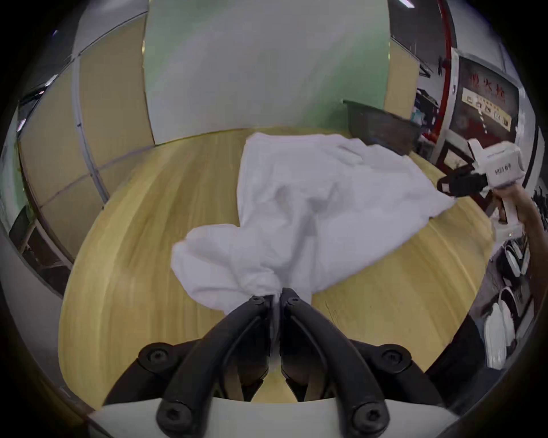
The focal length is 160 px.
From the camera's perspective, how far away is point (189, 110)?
19.10 inches

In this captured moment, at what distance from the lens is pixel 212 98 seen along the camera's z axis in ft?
1.57

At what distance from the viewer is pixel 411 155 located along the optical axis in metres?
0.43

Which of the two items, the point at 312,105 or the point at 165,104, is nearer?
the point at 165,104

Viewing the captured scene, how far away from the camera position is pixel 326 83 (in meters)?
0.50

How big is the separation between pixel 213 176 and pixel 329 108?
61.7cm

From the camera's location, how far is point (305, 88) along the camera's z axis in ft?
1.68

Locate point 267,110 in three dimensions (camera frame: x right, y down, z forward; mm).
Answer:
(-25, -441, 561)

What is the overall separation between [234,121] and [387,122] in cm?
57.4

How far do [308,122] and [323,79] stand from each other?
21.3 cm

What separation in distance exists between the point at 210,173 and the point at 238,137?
0.23m

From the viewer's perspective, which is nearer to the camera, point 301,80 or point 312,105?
point 301,80

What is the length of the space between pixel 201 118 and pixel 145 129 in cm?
26.2

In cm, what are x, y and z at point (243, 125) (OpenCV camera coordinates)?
(-12.3, -38.3, 58.4)

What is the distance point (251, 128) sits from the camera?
22.14 inches

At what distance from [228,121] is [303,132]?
301 millimetres

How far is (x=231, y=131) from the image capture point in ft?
1.74

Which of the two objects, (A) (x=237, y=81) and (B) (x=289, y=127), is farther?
(B) (x=289, y=127)

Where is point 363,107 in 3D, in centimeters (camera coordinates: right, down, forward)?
(33.5, -41.8, 45.1)

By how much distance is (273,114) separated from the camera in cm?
57.6

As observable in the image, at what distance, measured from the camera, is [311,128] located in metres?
0.61
